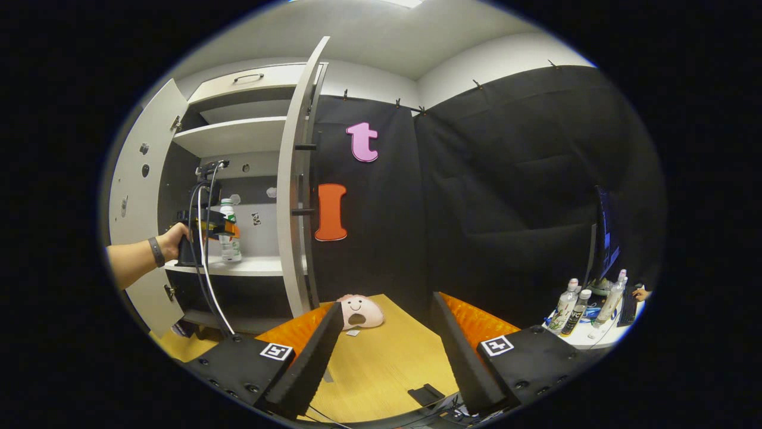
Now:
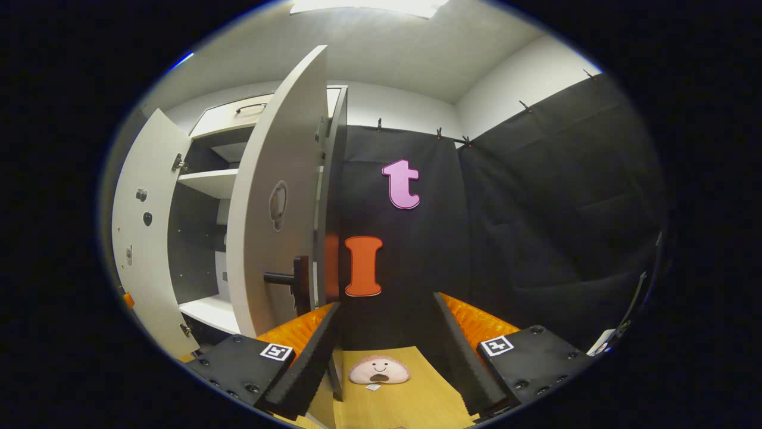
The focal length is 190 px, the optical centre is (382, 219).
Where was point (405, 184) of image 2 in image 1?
[365, 141]
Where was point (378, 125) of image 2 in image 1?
[344, 95]
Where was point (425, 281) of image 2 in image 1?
[384, 226]
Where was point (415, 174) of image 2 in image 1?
[375, 134]
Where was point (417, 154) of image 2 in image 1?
[378, 119]
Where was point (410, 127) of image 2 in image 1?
[373, 97]
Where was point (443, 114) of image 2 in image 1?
[404, 87]
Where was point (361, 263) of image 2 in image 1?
[328, 208]
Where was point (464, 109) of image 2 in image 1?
[424, 85]
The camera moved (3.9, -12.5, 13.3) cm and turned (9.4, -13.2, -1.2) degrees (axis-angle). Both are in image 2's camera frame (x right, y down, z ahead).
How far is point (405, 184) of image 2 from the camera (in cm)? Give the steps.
In image 1: (365, 141)
Lens distortion: too large to triangulate
Estimated depth ≈ 88.5 cm
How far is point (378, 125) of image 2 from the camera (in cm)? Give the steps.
In image 1: (344, 95)
Lens distortion: too large to triangulate
Estimated depth ≈ 96.9 cm
